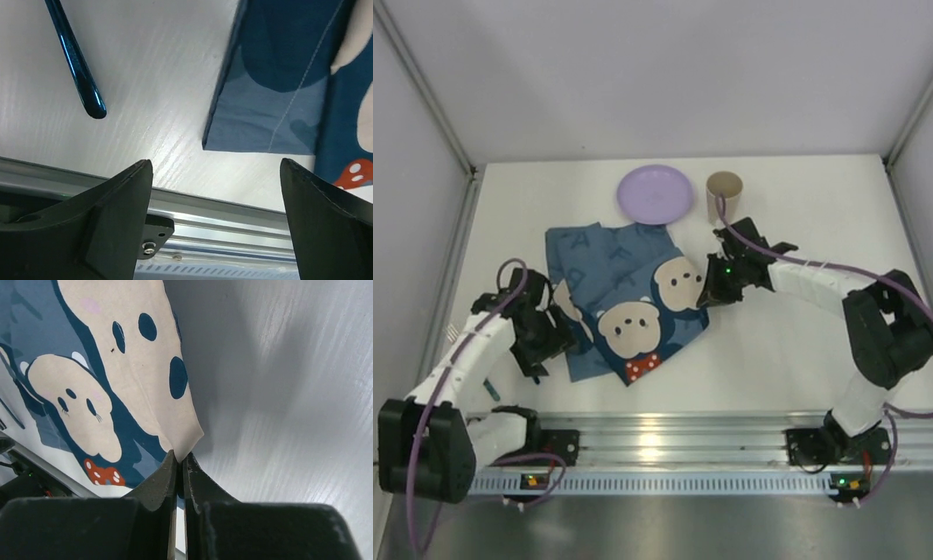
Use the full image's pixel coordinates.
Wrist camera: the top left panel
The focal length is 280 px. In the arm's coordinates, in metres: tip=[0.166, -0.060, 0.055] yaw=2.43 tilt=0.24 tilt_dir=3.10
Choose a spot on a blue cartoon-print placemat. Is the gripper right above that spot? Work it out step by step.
Blue cartoon-print placemat: pixel (296, 63)
Where the gripper would land: (203, 115)
Offset right in the picture ≈ 0.054 m
Offset up in the picture ≈ 0.035 m
Picture right, in the arm's axes = (cos(yaw), sin(yaw)) = (cos(2.43), sin(2.43)) = (-0.757, 0.653)
Picture up, in the arm's axes = (-sin(yaw), cos(yaw)) = (-0.653, -0.757)
Move = offset right × picture right + offset up × picture up = 0.054 × (-0.757, 0.653) + 0.035 × (-0.653, -0.757) = (-0.064, 0.009) m
Goal = tip + move = (0.166, -0.060) + (-0.064, 0.009) = (0.102, -0.051) m
Length of the move = √((-0.064)² + 0.009²) = 0.065 m
Lined up (within 0.02 m)? 0.065 ≥ 0.02, so no
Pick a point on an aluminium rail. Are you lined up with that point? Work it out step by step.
Aluminium rail: pixel (217, 235)
Where the gripper would land: (203, 115)
Offset right in the picture ≈ 0.008 m
Offset up in the picture ≈ -0.173 m
Picture right, in the arm's axes = (cos(yaw), sin(yaw)) = (cos(2.43), sin(2.43)) = (-0.757, 0.653)
Picture up, in the arm's axes = (-sin(yaw), cos(yaw)) = (-0.653, -0.757)
Move = offset right × picture right + offset up × picture up = 0.008 × (-0.757, 0.653) + (-0.173) × (-0.653, -0.757) = (0.107, 0.136) m
Goal = tip + move = (0.166, -0.060) + (0.107, 0.136) = (0.273, 0.076) m
Length of the move = √(0.107² + 0.136²) = 0.173 m
Lined up (within 0.02 m)? 0.173 ≥ 0.02, so no
